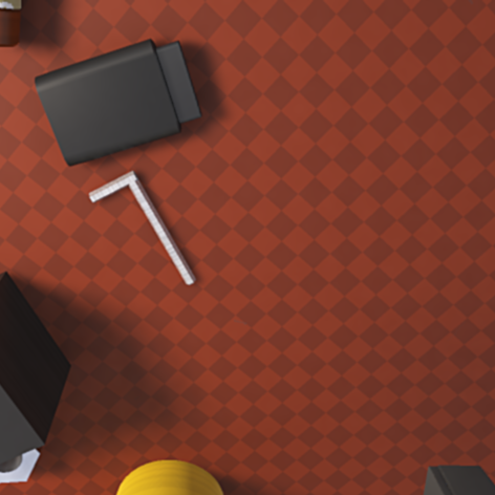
In the picture from the camera on the wrist, what's the up/down difference between the plug and the gripper's direction line (centimeters)? Tell me briefly.
Around 4.8cm up, I think.
how far ahead of the gripper tips is the plug along its axis
Answer in centimeters. Tell me briefly.
11.8cm from the fingertips.
How far ahead of your fingertips is the hex key, counting only the way the gripper faces (centimeters)? Tell me briefly.
About 12.7cm along the axis.
How far is pixel (47, 231) from the end effector fingertips (centimeters)? Tell me briefly.
roughly 13.7cm
Which way, and how far, should the hand shift sideways to be centered on the plug (centimeters)? Tell me briefly.
Best guess: 1.3cm to the left.
